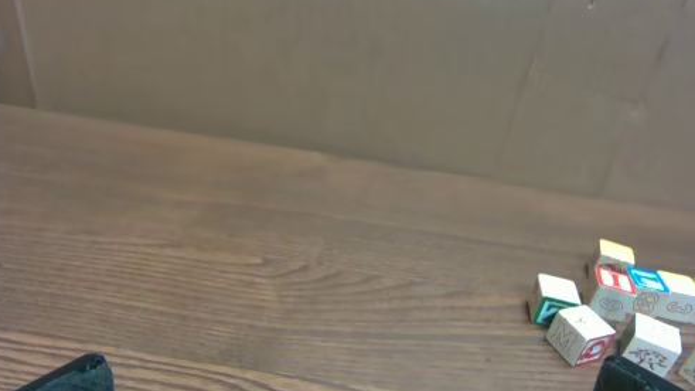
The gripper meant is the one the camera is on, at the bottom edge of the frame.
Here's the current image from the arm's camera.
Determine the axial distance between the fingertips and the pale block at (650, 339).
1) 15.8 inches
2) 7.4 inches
2)
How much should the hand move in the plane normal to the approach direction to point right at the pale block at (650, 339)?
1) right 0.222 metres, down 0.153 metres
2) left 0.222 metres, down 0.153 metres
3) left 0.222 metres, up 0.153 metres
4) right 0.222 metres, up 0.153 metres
1)
